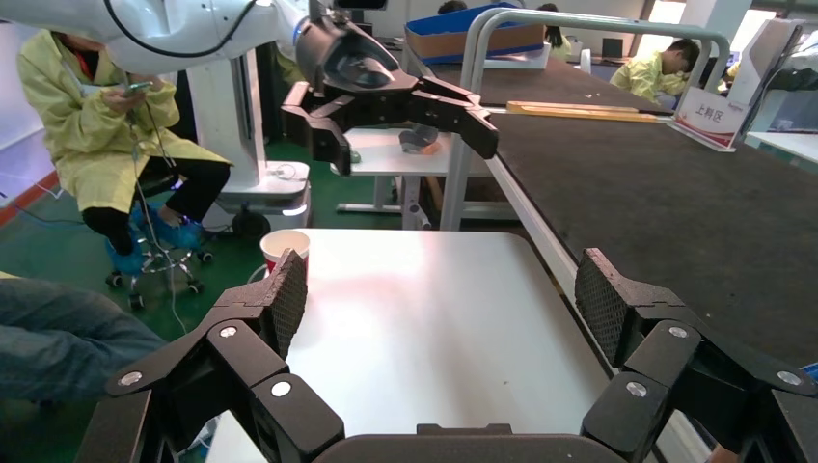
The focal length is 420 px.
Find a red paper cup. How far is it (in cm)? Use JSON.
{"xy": [287, 238], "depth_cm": 73.6}
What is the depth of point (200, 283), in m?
1.90
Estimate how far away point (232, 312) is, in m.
0.11
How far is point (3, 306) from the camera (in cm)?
103.5
